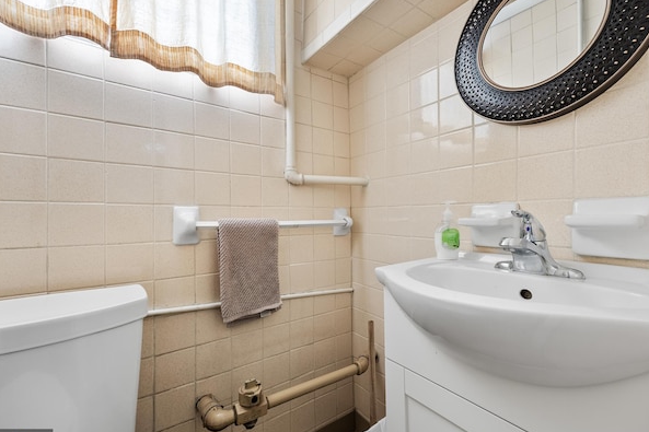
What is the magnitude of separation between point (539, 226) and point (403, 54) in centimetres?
79

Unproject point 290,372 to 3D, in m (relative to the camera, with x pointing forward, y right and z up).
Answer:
(1.11, -0.13, -0.62)

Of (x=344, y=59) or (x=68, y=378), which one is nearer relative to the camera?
(x=68, y=378)

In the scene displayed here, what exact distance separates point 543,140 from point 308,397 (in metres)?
1.20

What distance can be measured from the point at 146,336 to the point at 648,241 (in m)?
1.26

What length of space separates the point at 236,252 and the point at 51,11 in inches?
30.9

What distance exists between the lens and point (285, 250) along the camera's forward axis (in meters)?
1.12

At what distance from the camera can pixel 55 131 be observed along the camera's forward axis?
0.76 m

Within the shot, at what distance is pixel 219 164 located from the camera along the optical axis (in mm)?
989

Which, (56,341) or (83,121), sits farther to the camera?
(83,121)

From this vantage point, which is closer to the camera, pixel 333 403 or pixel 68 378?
pixel 68 378

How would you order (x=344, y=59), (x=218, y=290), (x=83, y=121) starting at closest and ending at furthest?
(x=83, y=121) < (x=218, y=290) < (x=344, y=59)

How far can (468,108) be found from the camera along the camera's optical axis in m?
0.86

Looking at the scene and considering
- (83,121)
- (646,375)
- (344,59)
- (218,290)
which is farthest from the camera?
(344,59)

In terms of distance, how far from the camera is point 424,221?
980 mm

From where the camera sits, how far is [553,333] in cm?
35

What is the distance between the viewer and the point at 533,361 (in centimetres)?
38

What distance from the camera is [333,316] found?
1227 mm

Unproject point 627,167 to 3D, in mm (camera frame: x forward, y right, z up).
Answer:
(589, 639, 101)

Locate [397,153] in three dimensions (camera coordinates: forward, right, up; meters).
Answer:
(1.08, 0.28, 0.24)

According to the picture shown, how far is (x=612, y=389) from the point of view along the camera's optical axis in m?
0.36

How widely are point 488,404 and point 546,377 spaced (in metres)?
0.13

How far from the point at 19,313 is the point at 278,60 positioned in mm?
1044
